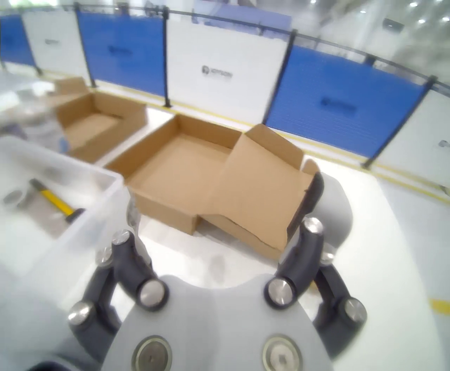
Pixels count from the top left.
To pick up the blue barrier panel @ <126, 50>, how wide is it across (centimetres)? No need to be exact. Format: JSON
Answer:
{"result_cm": 92}
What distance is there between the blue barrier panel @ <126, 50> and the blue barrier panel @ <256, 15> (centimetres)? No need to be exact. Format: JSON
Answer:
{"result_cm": 179}
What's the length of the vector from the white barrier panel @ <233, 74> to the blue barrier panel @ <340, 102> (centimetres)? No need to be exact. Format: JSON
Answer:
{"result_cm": 130}
